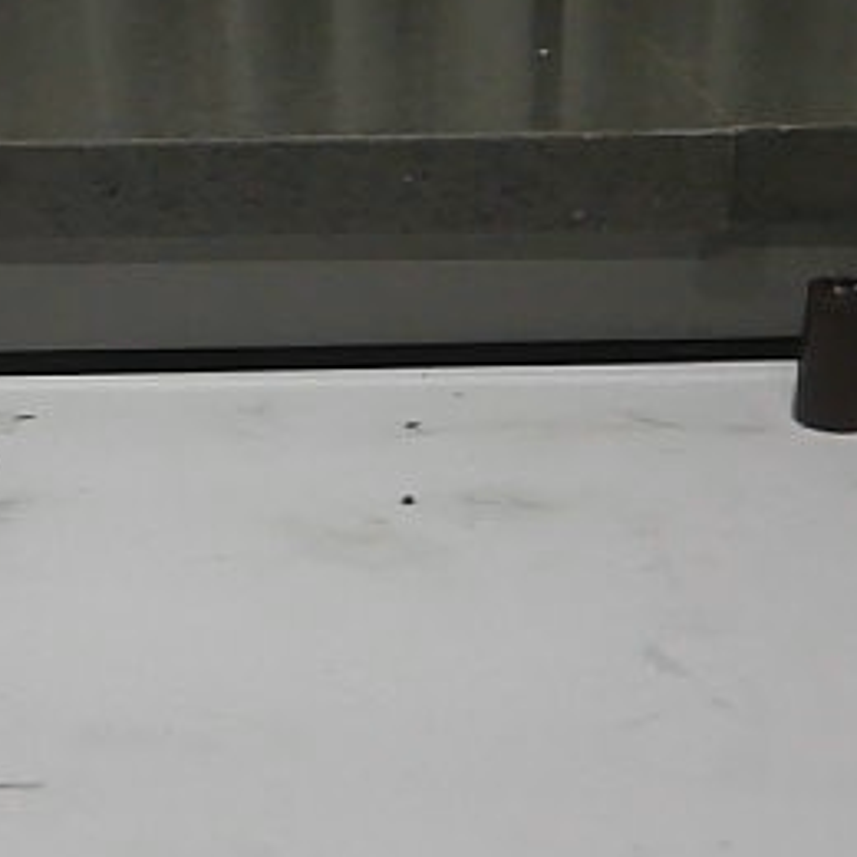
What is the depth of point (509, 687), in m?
0.444
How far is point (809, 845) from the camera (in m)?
0.380
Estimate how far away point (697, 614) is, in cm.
47.6
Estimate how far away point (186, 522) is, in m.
0.540
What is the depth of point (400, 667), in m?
0.454
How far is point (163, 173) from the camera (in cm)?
62.0
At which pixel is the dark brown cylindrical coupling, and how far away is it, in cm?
(842, 321), 57.6 cm
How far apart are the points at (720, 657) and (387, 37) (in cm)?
89.4
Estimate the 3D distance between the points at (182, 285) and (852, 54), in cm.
82.4
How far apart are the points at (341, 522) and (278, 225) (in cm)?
14.8
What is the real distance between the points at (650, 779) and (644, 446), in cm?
21.0
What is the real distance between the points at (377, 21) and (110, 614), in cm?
86.0
